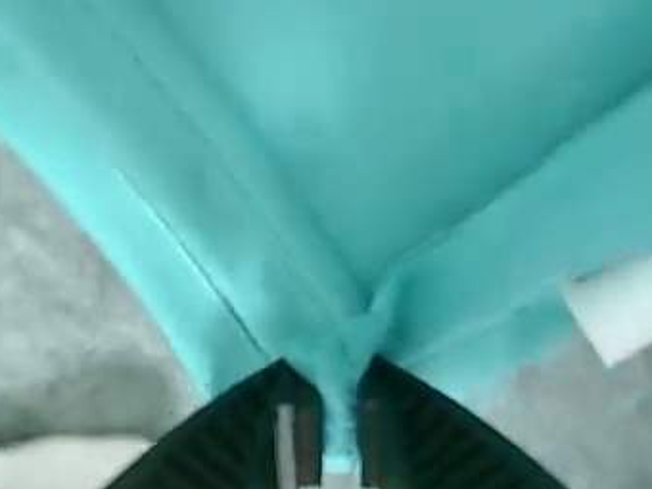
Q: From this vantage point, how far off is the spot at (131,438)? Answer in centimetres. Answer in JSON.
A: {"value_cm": 17.0}
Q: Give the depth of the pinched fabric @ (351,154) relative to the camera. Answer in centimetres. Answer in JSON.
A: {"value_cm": 12.9}
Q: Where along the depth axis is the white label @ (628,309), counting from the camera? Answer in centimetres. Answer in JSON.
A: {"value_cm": 13.3}
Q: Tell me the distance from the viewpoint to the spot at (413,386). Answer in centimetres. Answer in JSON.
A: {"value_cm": 12.4}
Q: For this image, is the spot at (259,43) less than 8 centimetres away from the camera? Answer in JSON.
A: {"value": false}
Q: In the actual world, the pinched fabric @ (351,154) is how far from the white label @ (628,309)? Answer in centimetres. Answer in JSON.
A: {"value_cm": 5.0}
